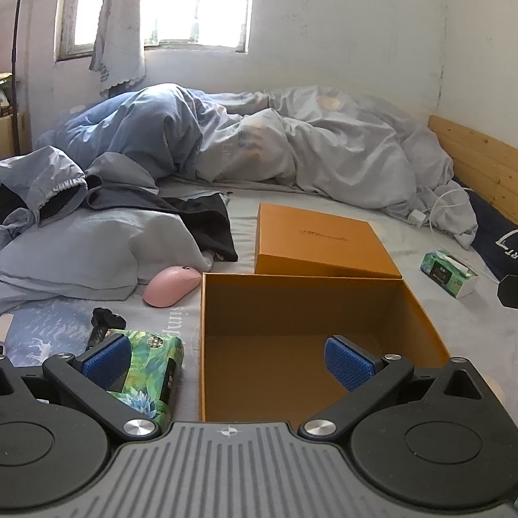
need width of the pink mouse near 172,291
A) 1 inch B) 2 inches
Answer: B
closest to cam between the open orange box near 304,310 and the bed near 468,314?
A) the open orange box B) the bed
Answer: A
